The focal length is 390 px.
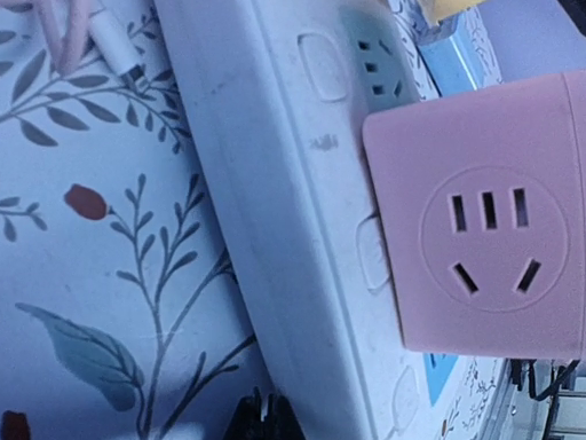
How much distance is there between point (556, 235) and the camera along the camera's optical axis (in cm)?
6.5

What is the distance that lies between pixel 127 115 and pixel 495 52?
19.77 inches

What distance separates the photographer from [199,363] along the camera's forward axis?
0.087 meters

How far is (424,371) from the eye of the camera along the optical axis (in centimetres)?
10.7

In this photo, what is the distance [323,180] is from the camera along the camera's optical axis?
7.6cm

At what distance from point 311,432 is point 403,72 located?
0.112m

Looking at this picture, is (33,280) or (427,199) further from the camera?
(427,199)

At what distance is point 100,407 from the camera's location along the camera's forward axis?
68 millimetres

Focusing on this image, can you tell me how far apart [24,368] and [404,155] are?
90mm

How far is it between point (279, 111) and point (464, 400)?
0.235 meters

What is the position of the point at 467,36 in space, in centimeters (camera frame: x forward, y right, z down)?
(21.4, 11.3, -11.6)

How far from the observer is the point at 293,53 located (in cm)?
7.5

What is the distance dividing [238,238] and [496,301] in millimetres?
59

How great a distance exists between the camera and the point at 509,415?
32.9 centimetres

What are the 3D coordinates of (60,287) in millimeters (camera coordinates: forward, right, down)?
(65, -45, 13)

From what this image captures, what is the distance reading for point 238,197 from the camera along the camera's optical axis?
0.082 metres

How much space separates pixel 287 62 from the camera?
0.238ft

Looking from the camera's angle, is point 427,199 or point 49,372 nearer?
point 49,372

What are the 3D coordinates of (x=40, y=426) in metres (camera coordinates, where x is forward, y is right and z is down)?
(0.058, -0.048, 0.041)

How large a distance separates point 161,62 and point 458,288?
0.088 meters
